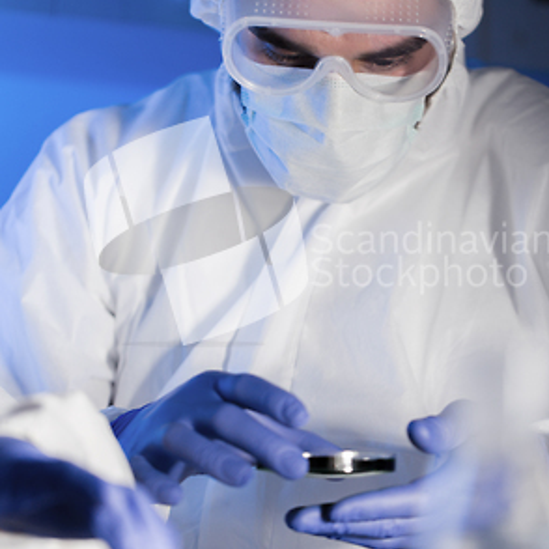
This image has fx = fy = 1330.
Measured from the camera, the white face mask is 41.8 inches away.
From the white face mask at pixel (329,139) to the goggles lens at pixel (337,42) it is 3.1 inches.
